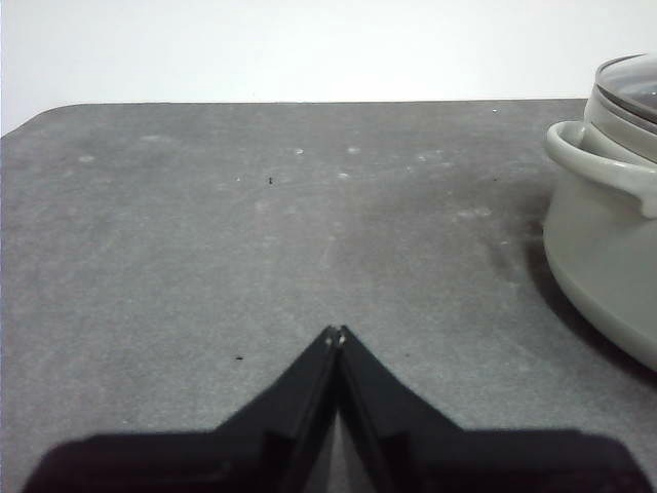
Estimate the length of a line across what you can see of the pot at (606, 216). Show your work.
Physical span ≈ 17.5 cm
Edge pixels: (600, 66), (600, 332)
Span in pixels = 332 - 66 = 266 px
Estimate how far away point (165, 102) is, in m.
0.725
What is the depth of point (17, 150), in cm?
55.8
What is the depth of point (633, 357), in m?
0.283
